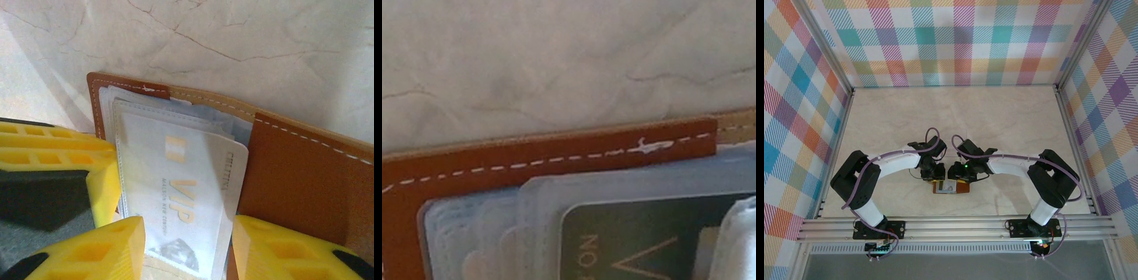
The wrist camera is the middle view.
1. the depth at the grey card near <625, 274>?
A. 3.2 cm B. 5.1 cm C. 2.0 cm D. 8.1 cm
D
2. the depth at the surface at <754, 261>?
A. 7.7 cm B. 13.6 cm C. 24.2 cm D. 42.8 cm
A
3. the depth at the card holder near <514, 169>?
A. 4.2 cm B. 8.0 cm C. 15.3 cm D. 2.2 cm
B
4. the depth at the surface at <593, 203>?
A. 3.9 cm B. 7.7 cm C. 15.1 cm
B
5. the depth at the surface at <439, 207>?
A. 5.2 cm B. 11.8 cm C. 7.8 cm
C
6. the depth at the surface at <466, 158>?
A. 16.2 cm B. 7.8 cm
B
